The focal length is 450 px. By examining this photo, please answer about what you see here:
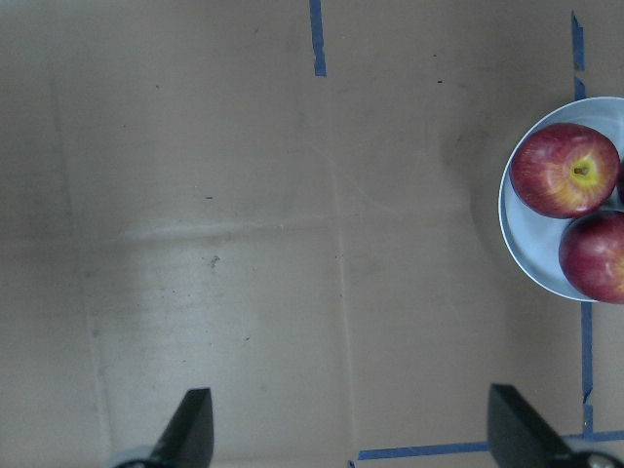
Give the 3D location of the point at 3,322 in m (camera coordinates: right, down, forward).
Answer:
(-0.304, 0.086, 0.441)

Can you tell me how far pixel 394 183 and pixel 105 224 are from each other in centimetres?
27.6

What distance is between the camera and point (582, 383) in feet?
1.43

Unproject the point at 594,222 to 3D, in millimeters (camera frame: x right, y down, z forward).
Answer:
(234, -9, 378)

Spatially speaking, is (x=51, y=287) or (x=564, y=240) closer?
(x=564, y=240)

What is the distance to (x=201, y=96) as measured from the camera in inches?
16.51

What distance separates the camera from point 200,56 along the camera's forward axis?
416mm

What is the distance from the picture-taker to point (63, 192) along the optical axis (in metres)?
0.43

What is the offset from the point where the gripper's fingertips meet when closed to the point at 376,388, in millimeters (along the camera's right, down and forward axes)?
(49, 93, 281)

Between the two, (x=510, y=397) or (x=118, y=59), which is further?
(x=118, y=59)

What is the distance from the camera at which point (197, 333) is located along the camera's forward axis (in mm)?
439

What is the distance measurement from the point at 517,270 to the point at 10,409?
516 millimetres

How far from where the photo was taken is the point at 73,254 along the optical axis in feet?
1.42

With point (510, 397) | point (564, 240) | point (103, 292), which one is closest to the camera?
point (510, 397)

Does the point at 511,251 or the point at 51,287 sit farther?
the point at 51,287

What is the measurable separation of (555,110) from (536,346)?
0.22m

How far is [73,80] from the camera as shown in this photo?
42.0 centimetres

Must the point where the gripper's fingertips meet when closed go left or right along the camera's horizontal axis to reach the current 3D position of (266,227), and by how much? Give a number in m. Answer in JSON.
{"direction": "left", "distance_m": 0.057}

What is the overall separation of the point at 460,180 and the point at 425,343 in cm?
15.8

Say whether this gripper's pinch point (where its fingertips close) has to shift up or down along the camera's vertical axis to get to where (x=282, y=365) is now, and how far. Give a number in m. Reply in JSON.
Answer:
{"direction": "down", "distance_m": 0.070}

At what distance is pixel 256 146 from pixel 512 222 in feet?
0.80

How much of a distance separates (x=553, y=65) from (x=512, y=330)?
0.25m

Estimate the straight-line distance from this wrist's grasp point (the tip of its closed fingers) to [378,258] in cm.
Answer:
27.6

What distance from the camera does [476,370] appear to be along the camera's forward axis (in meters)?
0.44

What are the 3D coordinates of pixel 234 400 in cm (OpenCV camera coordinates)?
(-7.8, 16.3, 44.4)

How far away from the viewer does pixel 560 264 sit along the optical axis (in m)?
0.42

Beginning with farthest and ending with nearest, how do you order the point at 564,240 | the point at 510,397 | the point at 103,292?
the point at 103,292 → the point at 564,240 → the point at 510,397
